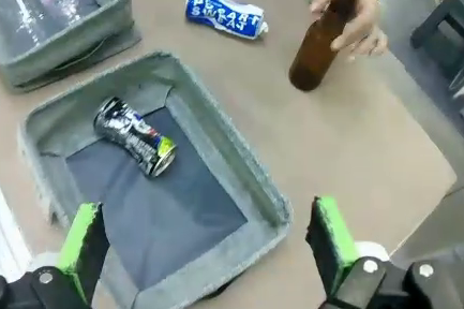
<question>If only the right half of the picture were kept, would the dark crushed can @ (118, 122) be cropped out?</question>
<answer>yes</answer>
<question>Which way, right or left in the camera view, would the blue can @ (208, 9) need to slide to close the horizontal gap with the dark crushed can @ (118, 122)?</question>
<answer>left</answer>
